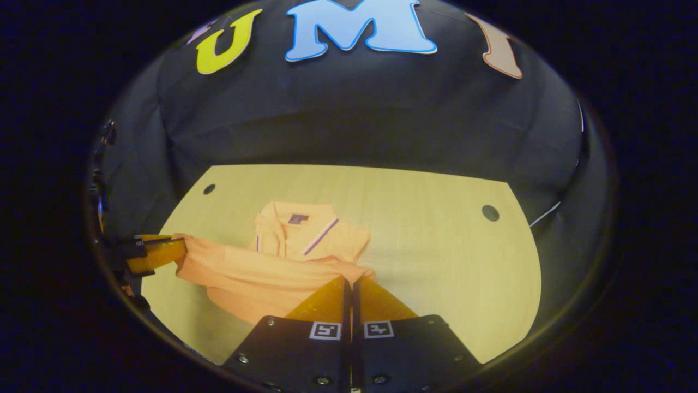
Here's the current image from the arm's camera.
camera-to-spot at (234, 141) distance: 51 cm
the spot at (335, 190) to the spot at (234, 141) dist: 46 cm
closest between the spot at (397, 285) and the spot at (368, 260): the spot at (397, 285)
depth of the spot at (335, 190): 43 cm
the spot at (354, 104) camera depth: 36 cm
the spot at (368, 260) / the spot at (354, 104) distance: 39 cm
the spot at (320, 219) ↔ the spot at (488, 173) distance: 51 cm
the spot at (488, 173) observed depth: 40 cm
